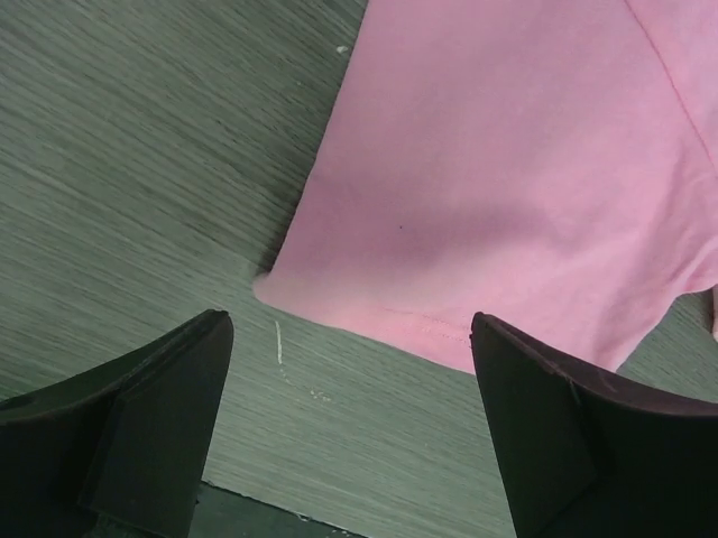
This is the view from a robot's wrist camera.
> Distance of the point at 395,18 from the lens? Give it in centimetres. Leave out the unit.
14.8
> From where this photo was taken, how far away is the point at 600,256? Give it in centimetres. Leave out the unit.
20.0
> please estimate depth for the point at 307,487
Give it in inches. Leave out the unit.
9.8
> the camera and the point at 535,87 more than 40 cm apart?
No
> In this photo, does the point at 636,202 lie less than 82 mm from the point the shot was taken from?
No
